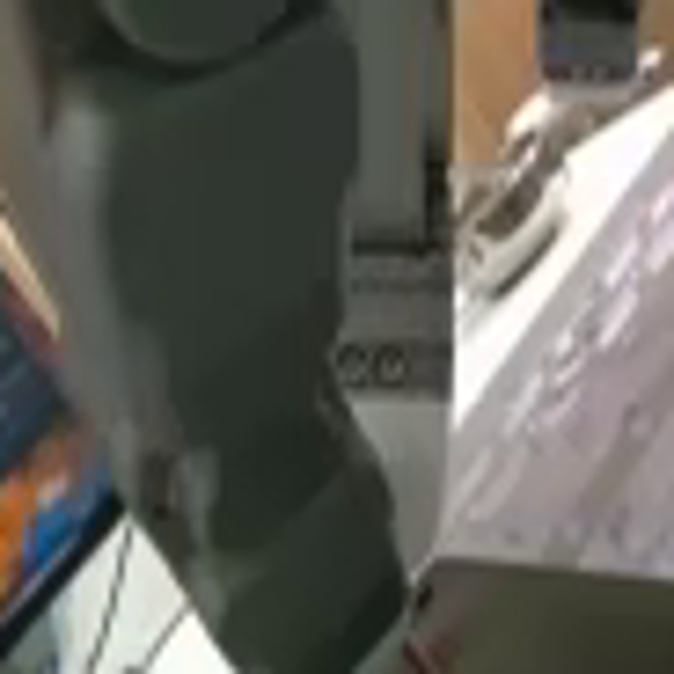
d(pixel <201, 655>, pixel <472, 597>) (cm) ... 56
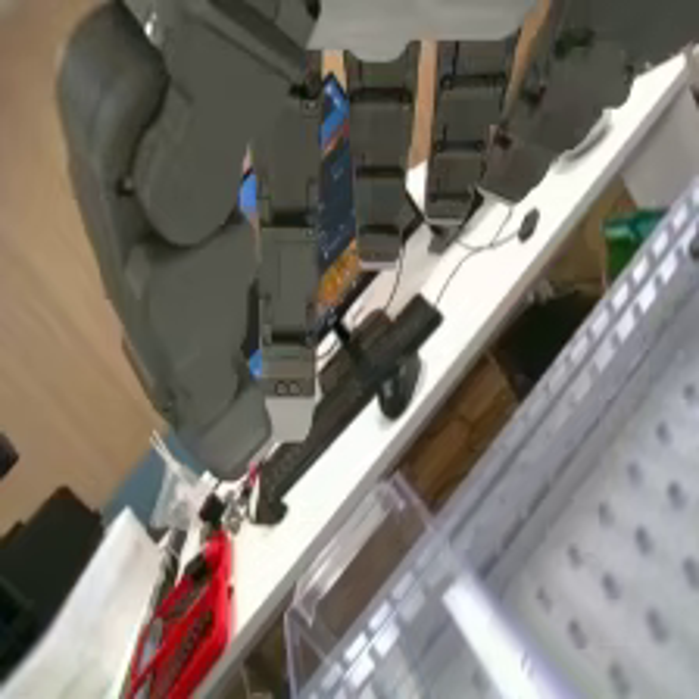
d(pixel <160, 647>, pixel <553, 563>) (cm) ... 68
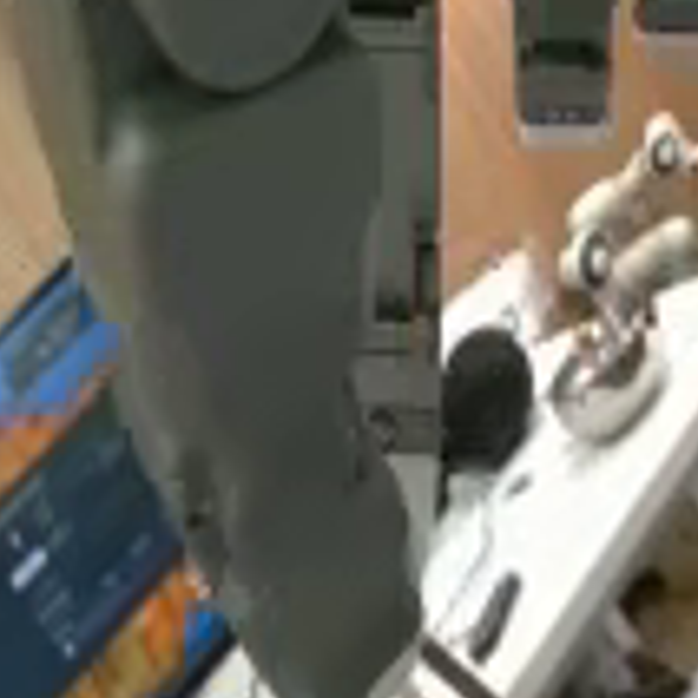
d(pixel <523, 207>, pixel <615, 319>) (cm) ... 218
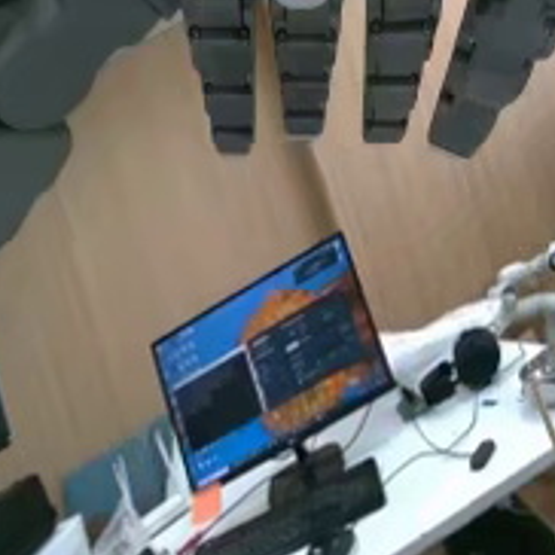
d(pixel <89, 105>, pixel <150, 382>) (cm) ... 145
